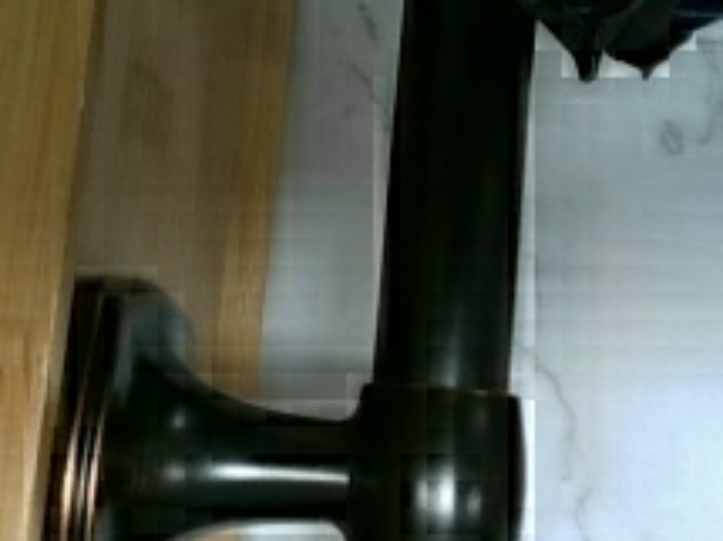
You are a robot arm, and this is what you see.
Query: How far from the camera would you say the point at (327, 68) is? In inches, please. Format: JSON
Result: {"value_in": 9.2}
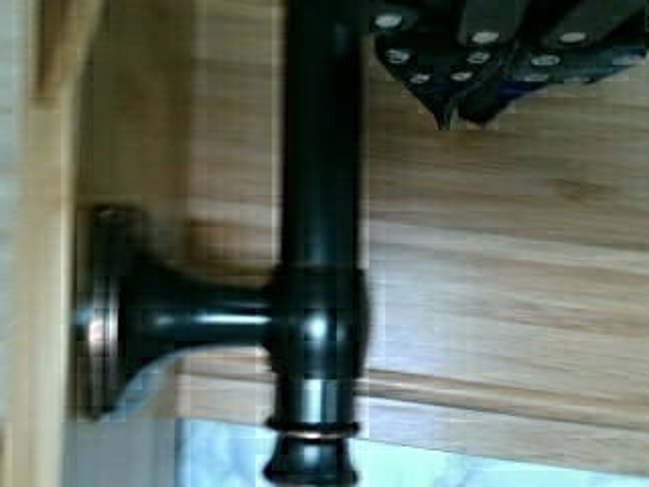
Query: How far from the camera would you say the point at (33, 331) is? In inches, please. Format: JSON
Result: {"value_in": 5.2}
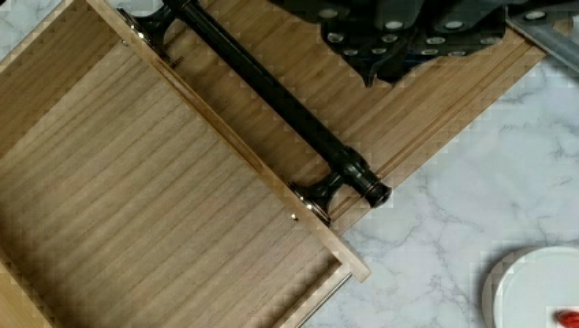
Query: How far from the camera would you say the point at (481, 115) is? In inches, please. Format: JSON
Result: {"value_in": 16.9}
